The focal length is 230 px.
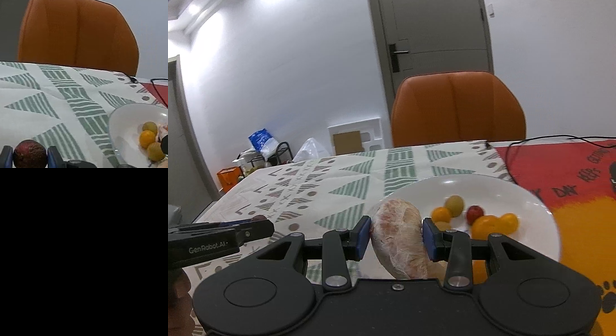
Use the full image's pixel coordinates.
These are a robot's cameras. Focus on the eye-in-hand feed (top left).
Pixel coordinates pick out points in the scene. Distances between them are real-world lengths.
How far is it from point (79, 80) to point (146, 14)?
3.065 ft

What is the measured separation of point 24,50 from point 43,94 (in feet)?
0.96

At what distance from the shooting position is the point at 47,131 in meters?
0.28

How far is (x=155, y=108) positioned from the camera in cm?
36.8

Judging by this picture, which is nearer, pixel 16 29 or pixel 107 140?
pixel 107 140

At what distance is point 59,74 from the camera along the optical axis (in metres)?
0.47

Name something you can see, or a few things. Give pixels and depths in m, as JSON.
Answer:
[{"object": "white plate", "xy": [125, 117], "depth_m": 0.326}, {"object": "orange chair", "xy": [78, 34], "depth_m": 0.806}, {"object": "small dark red fruit", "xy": [30, 161], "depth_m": 0.125}]

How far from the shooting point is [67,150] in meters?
0.27

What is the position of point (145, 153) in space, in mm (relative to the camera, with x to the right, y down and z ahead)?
(91, 95, 302)

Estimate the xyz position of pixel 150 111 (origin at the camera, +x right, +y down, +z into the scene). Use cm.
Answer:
(11.2, 4.3, 36.2)

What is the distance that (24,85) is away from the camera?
0.38 metres

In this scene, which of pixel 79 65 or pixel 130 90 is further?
pixel 79 65

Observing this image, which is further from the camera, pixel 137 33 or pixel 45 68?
pixel 137 33

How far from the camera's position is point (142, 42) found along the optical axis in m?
1.27

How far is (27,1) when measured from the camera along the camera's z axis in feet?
5.04

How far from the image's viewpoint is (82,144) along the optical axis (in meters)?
0.28

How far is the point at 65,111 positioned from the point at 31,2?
1.498 feet

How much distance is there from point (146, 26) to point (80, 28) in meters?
0.58
